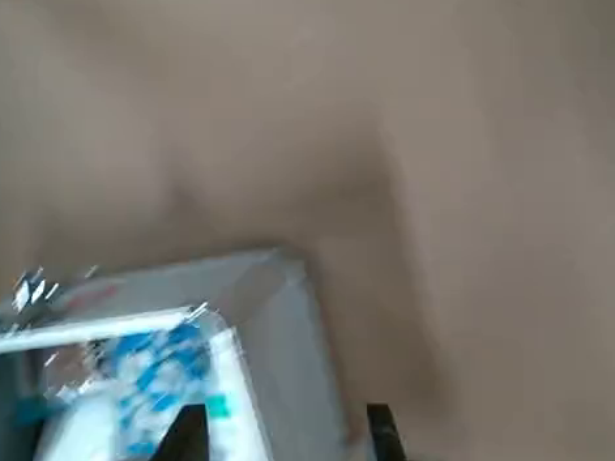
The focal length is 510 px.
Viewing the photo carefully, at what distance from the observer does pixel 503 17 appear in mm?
263

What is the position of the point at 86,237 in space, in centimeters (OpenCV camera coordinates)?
(-16.1, 0.5, 37.0)

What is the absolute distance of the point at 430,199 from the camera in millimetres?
294

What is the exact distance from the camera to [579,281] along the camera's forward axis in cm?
28.0

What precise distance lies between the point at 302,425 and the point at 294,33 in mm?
220

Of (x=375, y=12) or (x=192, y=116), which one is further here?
(x=192, y=116)

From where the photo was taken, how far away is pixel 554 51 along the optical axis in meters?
0.259

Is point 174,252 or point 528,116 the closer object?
point 528,116

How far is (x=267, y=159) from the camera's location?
31.7 cm

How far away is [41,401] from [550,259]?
353 mm

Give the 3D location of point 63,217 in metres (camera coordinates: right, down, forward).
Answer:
(-0.179, -0.009, 0.372)

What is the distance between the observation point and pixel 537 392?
301mm

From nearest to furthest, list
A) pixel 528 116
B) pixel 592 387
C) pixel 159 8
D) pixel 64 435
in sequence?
pixel 528 116 < pixel 592 387 < pixel 159 8 < pixel 64 435

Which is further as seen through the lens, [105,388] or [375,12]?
[105,388]

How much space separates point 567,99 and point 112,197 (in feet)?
0.955

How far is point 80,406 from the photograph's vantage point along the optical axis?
0.346m

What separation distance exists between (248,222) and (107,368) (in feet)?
0.428

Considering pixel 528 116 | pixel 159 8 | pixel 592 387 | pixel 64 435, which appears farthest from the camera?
pixel 64 435

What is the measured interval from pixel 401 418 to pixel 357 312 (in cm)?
7.9

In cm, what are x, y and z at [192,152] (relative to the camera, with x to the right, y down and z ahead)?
(-7.4, -5.1, 33.1)

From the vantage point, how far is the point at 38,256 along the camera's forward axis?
0.387m

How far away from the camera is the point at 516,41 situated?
0.263 meters

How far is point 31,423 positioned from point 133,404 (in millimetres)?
116
